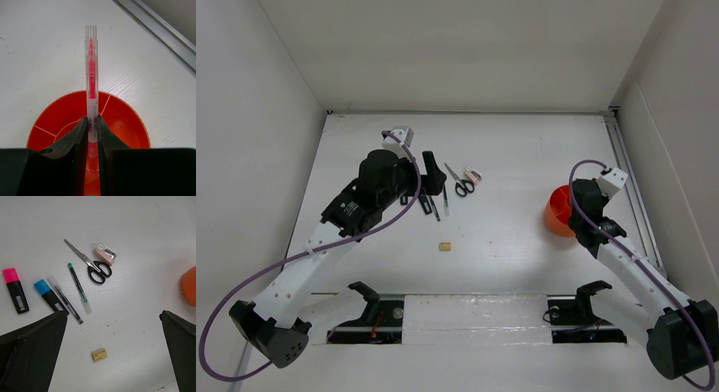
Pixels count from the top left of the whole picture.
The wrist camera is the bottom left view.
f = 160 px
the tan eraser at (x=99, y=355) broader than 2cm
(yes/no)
Yes.
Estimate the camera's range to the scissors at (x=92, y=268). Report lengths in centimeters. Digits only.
43.4
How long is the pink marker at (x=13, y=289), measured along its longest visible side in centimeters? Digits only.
10.6
